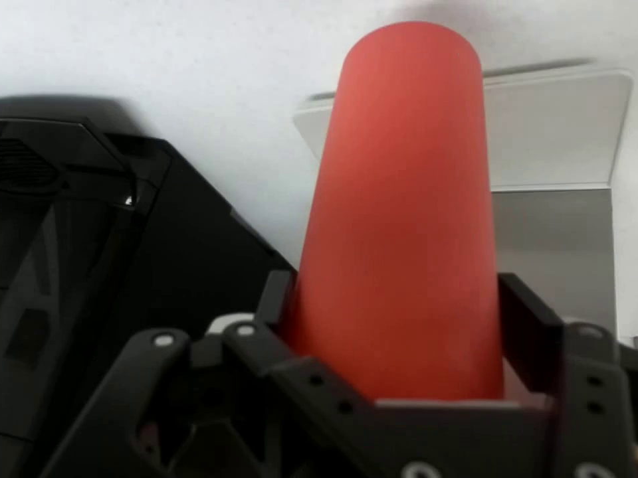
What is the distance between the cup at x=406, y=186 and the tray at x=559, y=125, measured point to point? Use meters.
My estimate is 0.160 m.
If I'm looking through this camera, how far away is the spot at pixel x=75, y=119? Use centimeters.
The depth is 32.8 cm.
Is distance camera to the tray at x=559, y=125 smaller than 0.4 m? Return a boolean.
True
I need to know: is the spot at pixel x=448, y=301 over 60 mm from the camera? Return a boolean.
True
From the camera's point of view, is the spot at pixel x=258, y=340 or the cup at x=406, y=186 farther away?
It's the cup at x=406, y=186.
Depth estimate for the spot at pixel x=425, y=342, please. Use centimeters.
Close to 12.9 cm.
